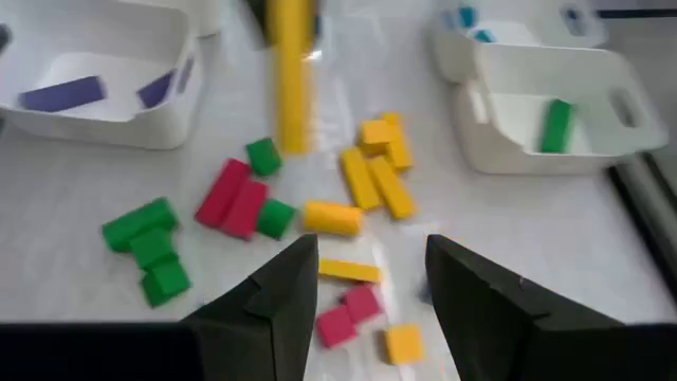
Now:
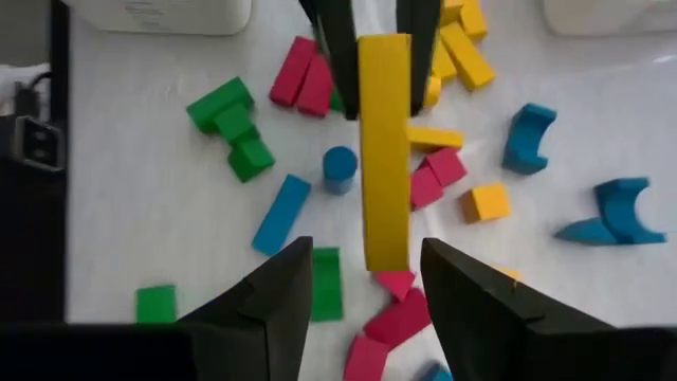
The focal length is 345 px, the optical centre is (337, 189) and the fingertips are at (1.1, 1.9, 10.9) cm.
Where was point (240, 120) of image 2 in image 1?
[157, 244]
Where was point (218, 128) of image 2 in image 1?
[132, 252]
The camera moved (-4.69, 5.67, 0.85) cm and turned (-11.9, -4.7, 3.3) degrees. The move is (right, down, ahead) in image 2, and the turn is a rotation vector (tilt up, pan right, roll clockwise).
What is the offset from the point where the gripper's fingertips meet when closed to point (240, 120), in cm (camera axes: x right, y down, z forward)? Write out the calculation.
In image 1: (157, 244)
Lens distortion: small
With the camera's turn undone = (157, 244) rotated by (11.9, 4.7, -3.3) degrees = (195, 180)
Shift in y = 180 - 120 = 60 px
Pixels from centre = 180 - 189 = -9 px
Depth = (focal length * move down - pixels from centre * move ahead) / shift = (345 * 5.67 - (-9) * 0.85) / 60 = (1956.15 - (-7.65)) / 60 = 1963.8 / 60 = 32.7 cm
Right of the camera = (x - centre x) * depth / focal length = (240 - 337) * 32.7 / 345 = -9.2 cm
Down from the camera = (y - centre y) * depth / focal length = (120 - 189) * 32.7 / 345 = -6.5 cm
From the fingertips = (right, down, depth) - fingertips = (-9.2, -6.5, 32.7) - (1.1, 1.9, 10.9) = (-10.3, -8.4, 21.8) cm
Between the fingers? no
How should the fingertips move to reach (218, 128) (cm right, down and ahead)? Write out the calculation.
In image 1: (132, 252)
Lens distortion: small
With the camera's turn undone = (132, 252) rotated by (11.9, 4.7, -3.3) degrees = (174, 189)
Shift in y = 189 - 128 = 61 px
Pixels from centre = 189 - 189 = 0 px
Depth = (focal length * move down - pixels from centre * move ahead) / shift = (345 * 5.67 - 0 * 0.85) / 61 = (1956.15 - 0) / 61 = 1956.15 / 61 = 32.1 cm
Right of the camera = (x - centre x) * depth / focal length = (218 - 337) * 32.1 / 345 = -11.1 cm
Down from the camera = (y - centre y) * depth / focal length = (128 - 189) * 32.1 / 345 = -5.7 cm
From the fingertips = (right, down, depth) - fingertips = (-11.1, -5.7, 32.1) - (1.1, 1.9, 10.9) = (-12.2, -7.6, 21.2) cm
Between the fingers? no
